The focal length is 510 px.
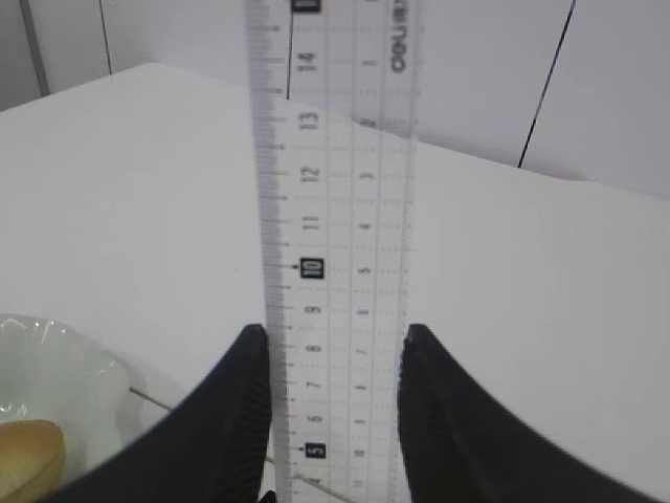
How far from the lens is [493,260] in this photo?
0.572 m

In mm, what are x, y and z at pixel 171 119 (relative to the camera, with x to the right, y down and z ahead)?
(-255, -171, 794)

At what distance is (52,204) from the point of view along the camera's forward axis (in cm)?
58.0

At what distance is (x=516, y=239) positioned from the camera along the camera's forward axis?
2.007 ft

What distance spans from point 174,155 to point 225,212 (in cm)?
15.9

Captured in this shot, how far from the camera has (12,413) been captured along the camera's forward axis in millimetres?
352

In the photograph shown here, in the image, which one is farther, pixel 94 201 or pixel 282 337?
pixel 94 201

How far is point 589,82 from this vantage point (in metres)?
0.691

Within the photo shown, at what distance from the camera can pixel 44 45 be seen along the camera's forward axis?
1083 mm

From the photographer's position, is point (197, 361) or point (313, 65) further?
point (197, 361)

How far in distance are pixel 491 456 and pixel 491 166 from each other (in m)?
0.741

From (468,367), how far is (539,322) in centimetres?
10.3

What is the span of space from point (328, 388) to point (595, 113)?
718 millimetres

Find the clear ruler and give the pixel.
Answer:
(330, 210)

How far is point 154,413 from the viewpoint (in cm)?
37.5

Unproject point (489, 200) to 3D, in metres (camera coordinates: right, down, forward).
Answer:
(0.202, -0.041, 0.682)

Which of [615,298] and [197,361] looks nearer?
[197,361]

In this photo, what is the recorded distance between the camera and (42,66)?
110.8 cm
